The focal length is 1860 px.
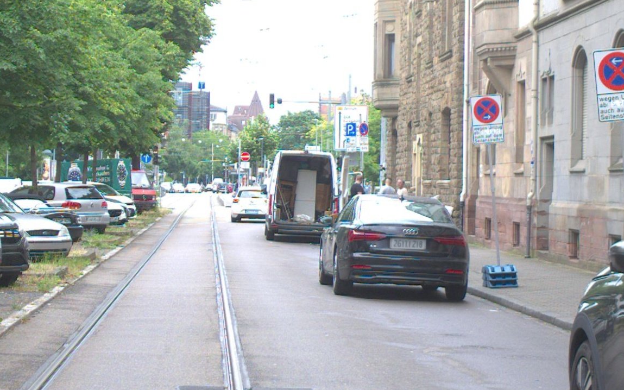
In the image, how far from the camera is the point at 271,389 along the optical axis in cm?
1345

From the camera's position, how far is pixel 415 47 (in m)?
65.0

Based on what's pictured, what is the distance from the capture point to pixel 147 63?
53.7 metres

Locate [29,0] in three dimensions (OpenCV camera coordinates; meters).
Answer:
(-5.56, -3.79, 36.46)

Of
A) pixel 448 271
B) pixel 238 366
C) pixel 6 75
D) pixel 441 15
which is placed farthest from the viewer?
pixel 441 15

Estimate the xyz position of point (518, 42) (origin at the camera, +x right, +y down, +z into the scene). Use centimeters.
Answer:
(445, -328, 4043)

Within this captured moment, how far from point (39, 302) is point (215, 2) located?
57.8 m

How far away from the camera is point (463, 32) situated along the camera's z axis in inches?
1981

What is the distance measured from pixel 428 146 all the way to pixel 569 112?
22.1 meters

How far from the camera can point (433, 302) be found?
25.1 metres

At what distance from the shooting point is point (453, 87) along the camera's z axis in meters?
52.3

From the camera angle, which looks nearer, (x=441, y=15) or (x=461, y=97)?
(x=461, y=97)

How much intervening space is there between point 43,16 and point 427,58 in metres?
29.2

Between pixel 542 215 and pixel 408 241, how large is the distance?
45.0ft

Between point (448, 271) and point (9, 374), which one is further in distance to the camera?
point (448, 271)

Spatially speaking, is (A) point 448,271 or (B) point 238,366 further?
(A) point 448,271

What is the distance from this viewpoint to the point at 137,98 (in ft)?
153

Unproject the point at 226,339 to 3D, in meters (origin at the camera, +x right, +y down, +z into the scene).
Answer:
(-0.82, 1.38, 17.81)

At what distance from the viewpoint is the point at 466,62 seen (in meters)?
49.9

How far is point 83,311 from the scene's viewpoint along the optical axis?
20883 millimetres

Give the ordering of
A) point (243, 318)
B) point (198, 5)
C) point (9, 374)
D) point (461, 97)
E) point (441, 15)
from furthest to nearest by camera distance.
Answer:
point (198, 5) → point (441, 15) → point (461, 97) → point (243, 318) → point (9, 374)

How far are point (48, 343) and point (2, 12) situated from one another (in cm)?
1935

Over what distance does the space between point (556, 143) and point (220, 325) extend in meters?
18.8
